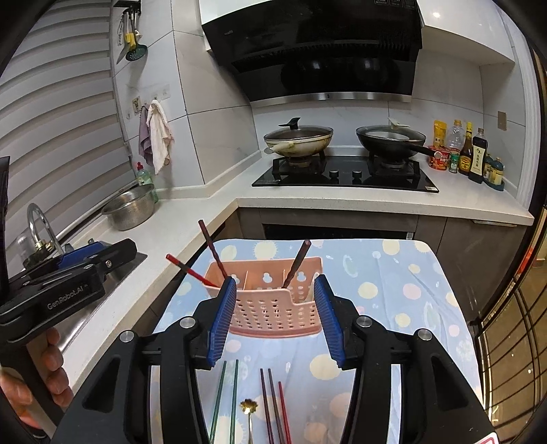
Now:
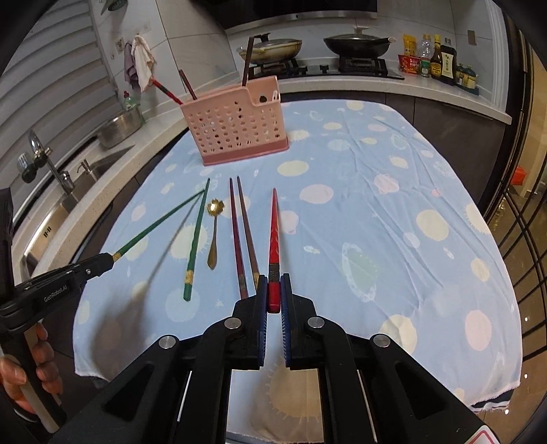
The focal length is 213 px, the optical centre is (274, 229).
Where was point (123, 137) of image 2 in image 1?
[135, 223]
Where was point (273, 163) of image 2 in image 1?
[305, 355]
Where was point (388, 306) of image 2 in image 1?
out of view
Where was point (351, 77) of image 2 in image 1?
[385, 192]
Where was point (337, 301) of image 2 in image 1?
out of view
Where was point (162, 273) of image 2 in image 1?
out of view
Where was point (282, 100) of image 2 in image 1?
[310, 215]
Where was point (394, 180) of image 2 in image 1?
hidden
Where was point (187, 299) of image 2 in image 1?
out of view
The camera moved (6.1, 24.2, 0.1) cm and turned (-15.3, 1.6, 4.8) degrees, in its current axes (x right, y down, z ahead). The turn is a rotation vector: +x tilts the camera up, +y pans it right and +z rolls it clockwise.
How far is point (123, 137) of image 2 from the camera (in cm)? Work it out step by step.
In image 1: (135, 223)
Lens distortion: too large to triangulate
Estimated depth ≈ 69.2 cm
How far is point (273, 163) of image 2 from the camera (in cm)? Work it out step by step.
In image 1: (305, 355)
Lens distortion: too large to triangulate
Estimated depth ≈ 37.4 cm
